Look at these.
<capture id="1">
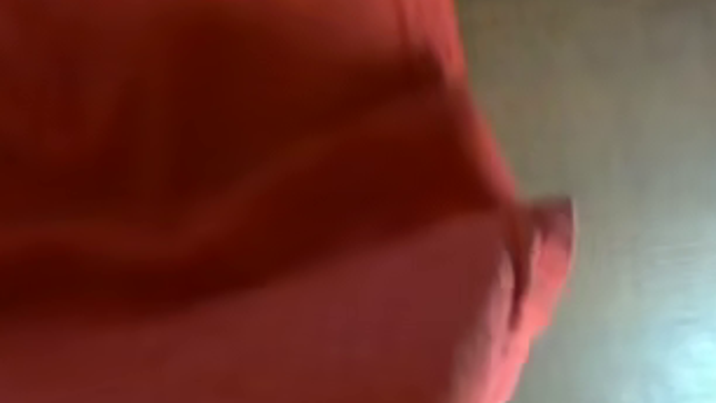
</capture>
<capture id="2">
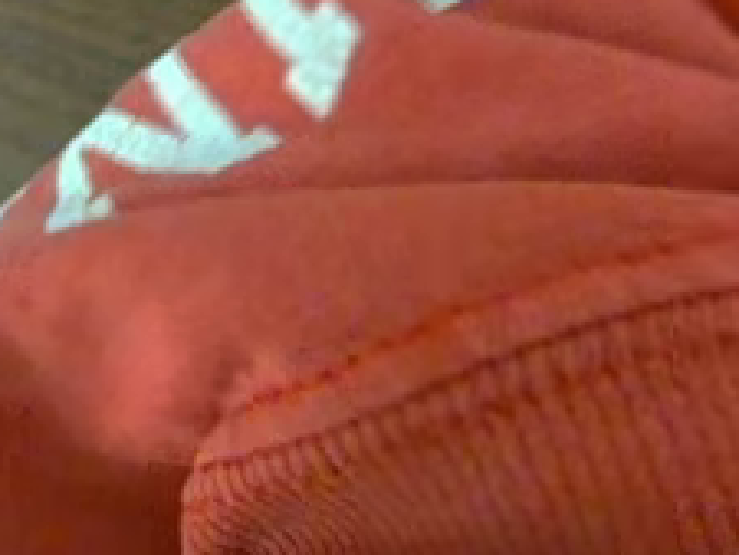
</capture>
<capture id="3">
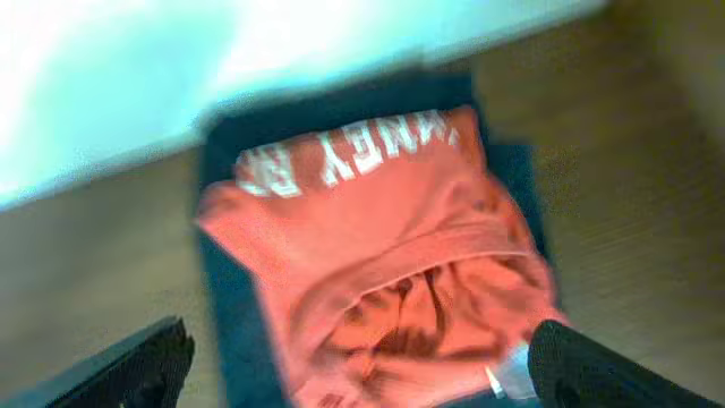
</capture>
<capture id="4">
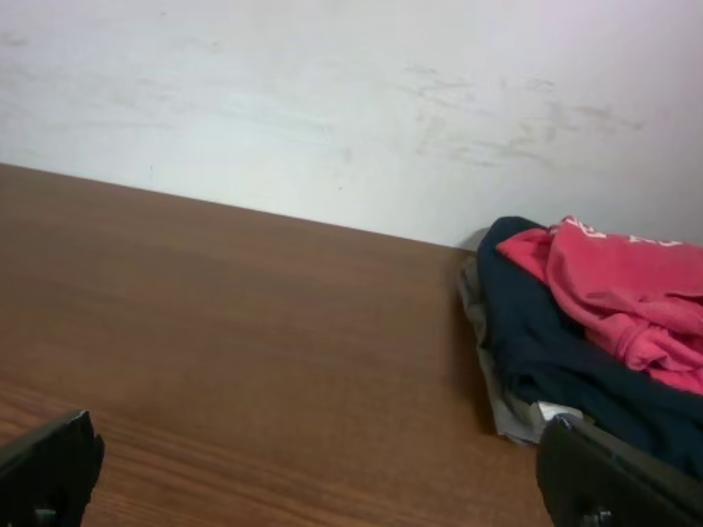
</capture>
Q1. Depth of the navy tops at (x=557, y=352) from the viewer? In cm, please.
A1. 33.4 cm

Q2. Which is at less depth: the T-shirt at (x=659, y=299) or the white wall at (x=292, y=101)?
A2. The T-shirt

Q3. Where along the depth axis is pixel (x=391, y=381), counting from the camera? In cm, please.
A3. 38.0 cm

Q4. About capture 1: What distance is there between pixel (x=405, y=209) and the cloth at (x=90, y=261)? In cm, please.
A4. 10.8 cm

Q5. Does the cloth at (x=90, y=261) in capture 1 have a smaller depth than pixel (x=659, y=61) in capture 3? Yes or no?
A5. Yes

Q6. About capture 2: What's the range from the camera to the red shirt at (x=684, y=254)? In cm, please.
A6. 8.7 cm

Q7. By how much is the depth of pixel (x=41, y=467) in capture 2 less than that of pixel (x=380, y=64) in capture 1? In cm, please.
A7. 14.0 cm

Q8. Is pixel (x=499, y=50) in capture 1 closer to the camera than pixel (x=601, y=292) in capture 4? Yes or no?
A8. Yes

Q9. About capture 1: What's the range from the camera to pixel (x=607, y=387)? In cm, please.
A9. 25.8 cm

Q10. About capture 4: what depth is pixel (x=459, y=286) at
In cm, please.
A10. 53.7 cm

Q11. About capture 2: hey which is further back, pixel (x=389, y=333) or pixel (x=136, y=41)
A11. Pixel (x=136, y=41)

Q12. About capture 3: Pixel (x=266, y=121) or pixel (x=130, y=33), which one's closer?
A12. Pixel (x=130, y=33)

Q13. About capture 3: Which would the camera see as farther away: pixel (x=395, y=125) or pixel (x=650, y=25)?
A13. Pixel (x=650, y=25)

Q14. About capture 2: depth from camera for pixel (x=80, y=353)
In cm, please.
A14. 9.7 cm

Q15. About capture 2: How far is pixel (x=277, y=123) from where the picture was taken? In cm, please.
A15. 10.4 cm

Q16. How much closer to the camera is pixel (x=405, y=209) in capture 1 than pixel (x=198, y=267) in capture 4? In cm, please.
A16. 24.3 cm

